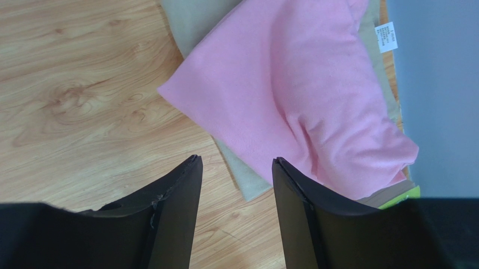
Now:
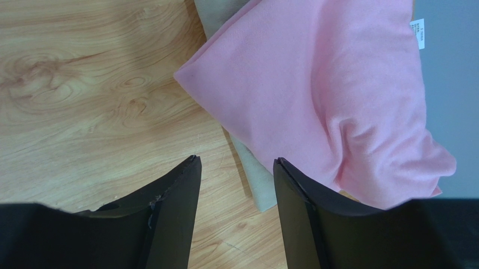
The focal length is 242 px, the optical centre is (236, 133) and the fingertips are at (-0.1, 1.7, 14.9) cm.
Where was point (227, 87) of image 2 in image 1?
[196, 95]
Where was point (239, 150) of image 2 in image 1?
[221, 148]
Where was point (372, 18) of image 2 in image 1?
[314, 31]
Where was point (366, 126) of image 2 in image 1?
[316, 120]
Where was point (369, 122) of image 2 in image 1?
[317, 117]
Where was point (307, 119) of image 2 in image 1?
[268, 117]
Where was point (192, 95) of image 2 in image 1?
[173, 104]
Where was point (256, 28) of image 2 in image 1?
[213, 50]
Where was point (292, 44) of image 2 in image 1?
[246, 58]
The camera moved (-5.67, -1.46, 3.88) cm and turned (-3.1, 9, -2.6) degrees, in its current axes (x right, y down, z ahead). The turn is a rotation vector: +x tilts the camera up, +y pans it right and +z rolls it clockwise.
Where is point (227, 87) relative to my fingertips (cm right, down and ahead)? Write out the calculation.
In image 1: (196, 95)
Lens distortion: small
Without the rotation = (196, 95) rotated by (3.1, -9, 2.6) degrees = (157, 77)
Shift in x = 157 - 227 = -70 px
Pixels from centre = 157 - 236 = -79 px
Depth = (focal length × move right - pixels from centre × move ahead) / shift = (242 × (-5.67) - (-79) × 3.88) / (-70) = (-1372.14 - (-306.52)) / (-70) = -1065.62 / (-70) = 15.2 cm
Right of the camera = (x - centre x) × depth / focal length = (227 - 236) × 15.2 / 242 = -0.6 cm
Down from the camera = (y - centre y) × depth / focal length = (87 - 133) × 15.2 / 242 = -2.9 cm
Offset = (right, down, depth) - fingertips = (-0.6, -2.9, 15.2) - (-0.1, 1.7, 14.9) = (-0.5, -4.6, 0.3) cm
Would the fingertips close on that exact spot? no
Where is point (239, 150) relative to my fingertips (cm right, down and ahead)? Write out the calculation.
In image 1: (221, 148)
Lens distortion: small
Without the rotation = (221, 148) rotated by (3.1, -9, 2.6) degrees = (182, 133)
Shift in x = 182 - 239 = -57 px
Pixels from centre = 182 - 236 = -54 px
Depth = (focal length × move right - pixels from centre × move ahead) / shift = (242 × (-5.67) - (-54) × 3.88) / (-57) = (-1372.14 - (-209.52)) / (-57) = -1162.62 / (-57) = 20.4 cm
Right of the camera = (x - centre x) × depth / focal length = (239 - 236) × 20.4 / 242 = 0.3 cm
Down from the camera = (y - centre y) × depth / focal length = (150 - 133) × 20.4 / 242 = 1.4 cm
Offset = (right, down, depth) - fingertips = (0.3, 1.4, 20.4) - (-0.1, 1.7, 14.9) = (0.4, -0.3, 5.5) cm
Would the fingertips close on that exact spot? no
